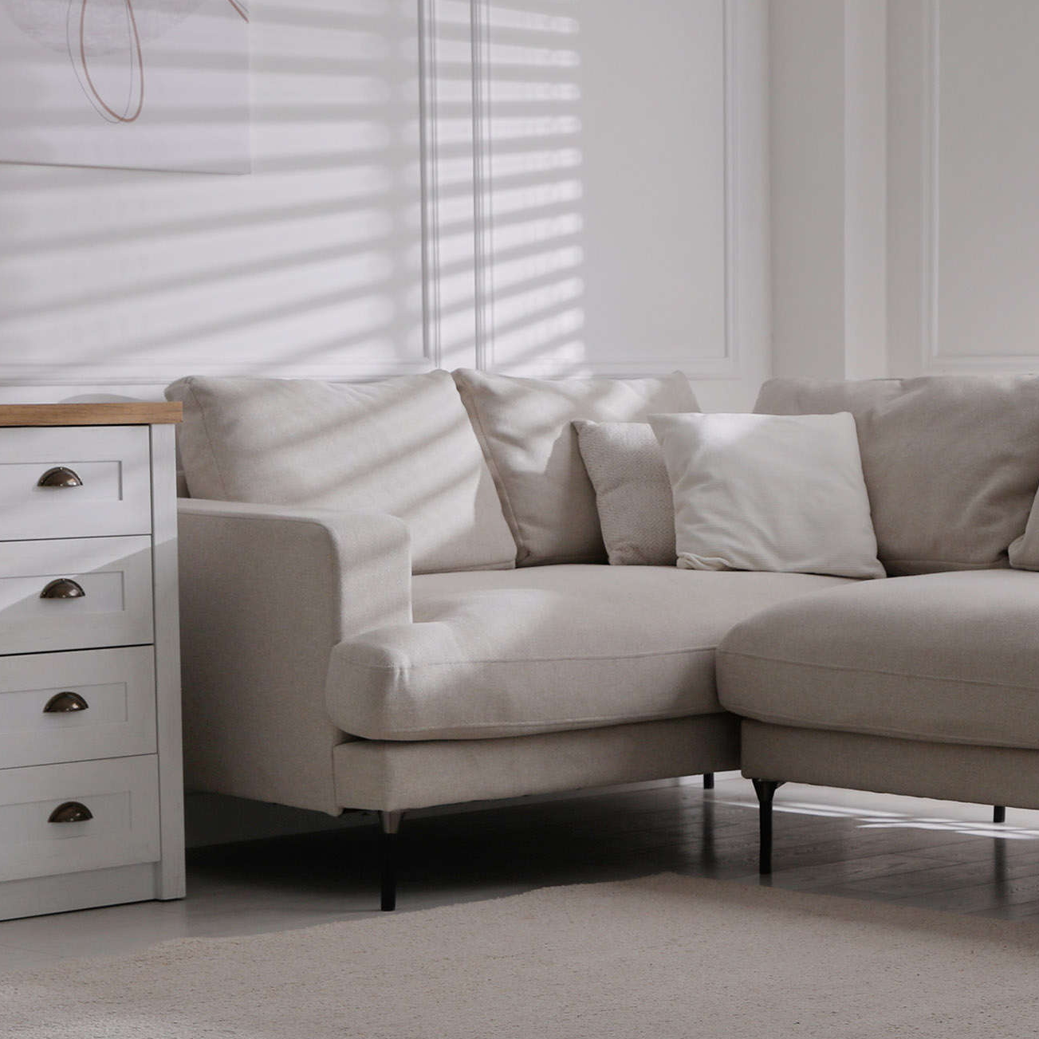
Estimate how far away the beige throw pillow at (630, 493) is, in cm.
499.6
